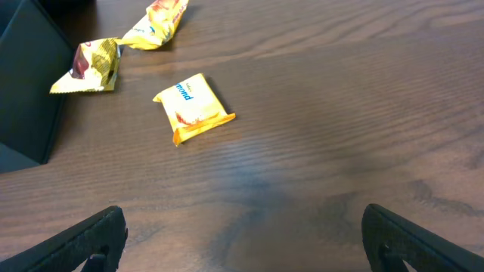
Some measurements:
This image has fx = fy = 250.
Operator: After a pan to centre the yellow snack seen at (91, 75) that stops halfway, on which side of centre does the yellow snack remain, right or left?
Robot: left
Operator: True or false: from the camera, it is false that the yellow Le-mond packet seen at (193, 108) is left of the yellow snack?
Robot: true
